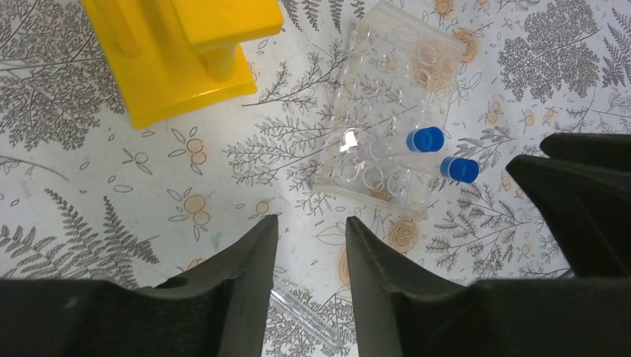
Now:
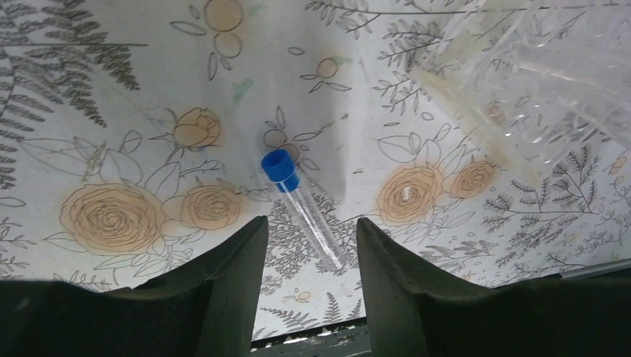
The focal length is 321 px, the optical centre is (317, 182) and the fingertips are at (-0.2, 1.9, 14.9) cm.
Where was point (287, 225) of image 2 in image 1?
[283, 323]
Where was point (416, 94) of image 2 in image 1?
[324, 199]
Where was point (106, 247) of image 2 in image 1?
out of view
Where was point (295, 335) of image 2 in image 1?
out of view
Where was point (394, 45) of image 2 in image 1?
[295, 180]
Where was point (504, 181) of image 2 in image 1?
[428, 227]
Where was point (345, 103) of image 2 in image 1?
[283, 222]
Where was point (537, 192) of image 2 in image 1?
[461, 225]
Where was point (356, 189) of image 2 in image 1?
[319, 275]
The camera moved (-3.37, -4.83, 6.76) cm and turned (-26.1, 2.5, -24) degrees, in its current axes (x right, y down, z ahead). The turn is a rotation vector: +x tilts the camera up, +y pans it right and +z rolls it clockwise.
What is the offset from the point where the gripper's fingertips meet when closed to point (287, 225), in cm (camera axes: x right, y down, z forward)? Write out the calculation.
Match in image 1: (283, 323)
Lens distortion: small
With the camera's turn undone = (283, 323) rotated by (26.1, -2.5, 24) degrees = (250, 146)
Parallax in y = 146 - 225 = -79 px
Pixels from centre = 146 - 182 = -36 px
Depth = (focal length × move down - pixels from centre × move ahead) / parallax = (321 × (-4.83) - (-36) × 6.76) / (-79) = (-1550.43 - (-243.36)) / (-79) = -1307.07 / (-79) = 16.5 cm
Right of the camera = (x - centre x) × depth / focal length = (287 - 317) × 16.5 / 321 = -1.5 cm
Down from the camera = (y - centre y) × depth / focal length = (225 - 182) × 16.5 / 321 = 2.2 cm
Offset = (right, down, depth) - fingertips = (-1.5, 2.2, 16.5) - (-0.2, 1.9, 14.9) = (-1.3, 0.3, 1.6) cm
Between the fingers? maybe
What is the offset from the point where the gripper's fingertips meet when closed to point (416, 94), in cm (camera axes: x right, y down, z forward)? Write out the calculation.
Match in image 1: (324, 199)
Lens distortion: small
With the camera's turn undone = (324, 199) rotated by (26.1, -2.5, 24) degrees = (334, 48)
Parallax in x = 334 - 416 = -82 px
Pixels from centre = 334 - 317 = 17 px
Depth = (focal length × move right - pixels from centre × move ahead) / parallax = (321 × (-3.37) - 17 × 6.76) / (-82) = (-1081.77 - 114.92) / (-82) = -1196.69 / (-82) = 14.6 cm
Right of the camera = (x - centre x) × depth / focal length = (416 - 317) × 14.6 / 321 = 4.5 cm
Down from the camera = (y - centre y) × depth / focal length = (94 - 182) × 14.6 / 321 = -4.0 cm
Offset = (right, down, depth) - fingertips = (4.5, -4.0, 14.6) - (-0.2, 1.9, 14.9) = (4.7, -5.9, -0.3) cm
Between the fingers? no
